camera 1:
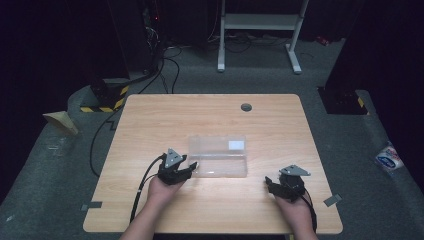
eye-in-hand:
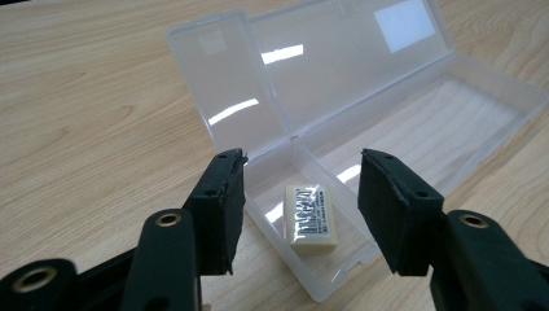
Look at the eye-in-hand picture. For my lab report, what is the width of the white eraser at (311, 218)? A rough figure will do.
1 in.
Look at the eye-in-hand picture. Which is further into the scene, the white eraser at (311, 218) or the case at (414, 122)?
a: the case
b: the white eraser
a
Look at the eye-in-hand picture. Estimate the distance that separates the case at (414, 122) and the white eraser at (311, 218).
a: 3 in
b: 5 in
b
